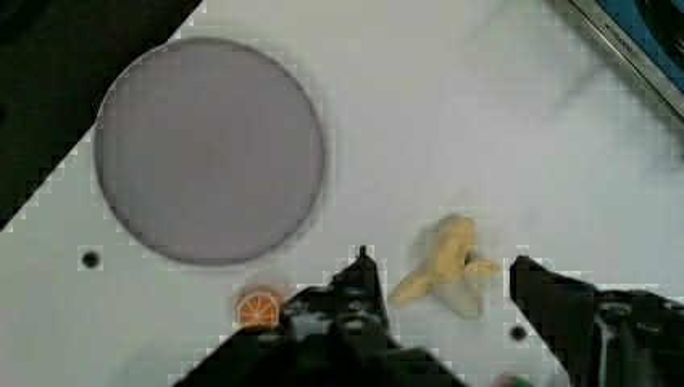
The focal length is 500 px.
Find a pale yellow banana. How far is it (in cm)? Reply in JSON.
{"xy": [442, 266], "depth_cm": 55.8}
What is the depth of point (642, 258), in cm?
57.3
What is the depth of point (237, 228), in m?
0.559
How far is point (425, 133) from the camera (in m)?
0.568
